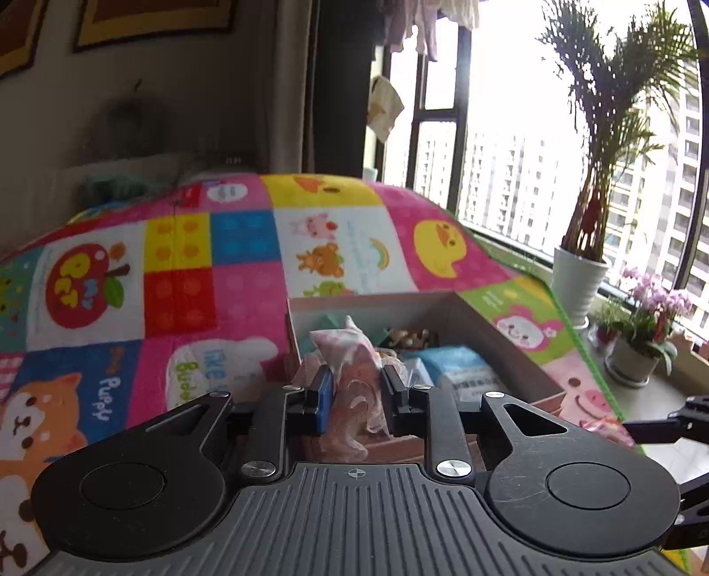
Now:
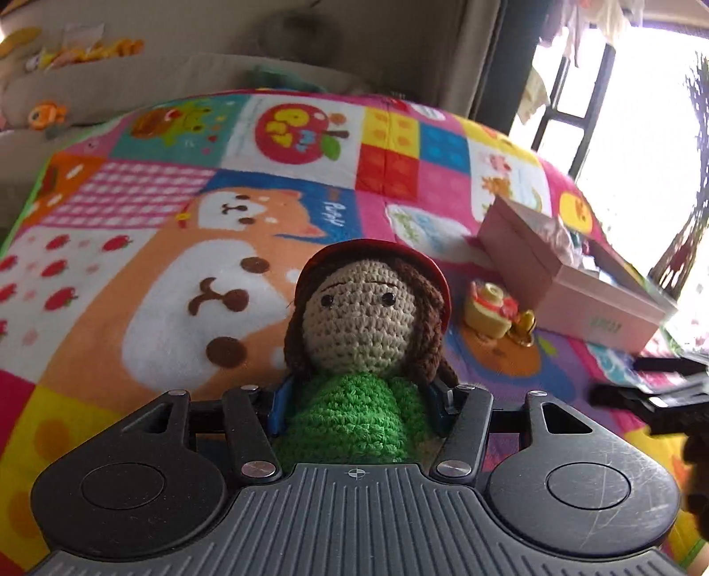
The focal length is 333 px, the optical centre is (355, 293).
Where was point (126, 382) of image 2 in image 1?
out of view
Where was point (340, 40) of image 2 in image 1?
[167, 118]
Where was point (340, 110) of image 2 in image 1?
[121, 237]
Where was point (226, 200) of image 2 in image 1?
[19, 410]
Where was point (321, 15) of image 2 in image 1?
[144, 96]
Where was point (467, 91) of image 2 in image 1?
[293, 134]
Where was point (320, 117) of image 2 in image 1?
[100, 256]
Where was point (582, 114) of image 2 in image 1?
[450, 104]
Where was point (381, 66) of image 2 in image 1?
[215, 132]
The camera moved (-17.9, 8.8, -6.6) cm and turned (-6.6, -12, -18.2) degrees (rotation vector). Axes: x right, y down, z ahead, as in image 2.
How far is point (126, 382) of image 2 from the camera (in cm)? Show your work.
In image 1: out of view, so can't triangulate
Depth by eye ≈ 13.3 cm
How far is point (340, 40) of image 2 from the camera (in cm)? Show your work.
In image 1: (167, 118)
Lens distortion: too large to triangulate
Depth by eye ≈ 102.4 cm
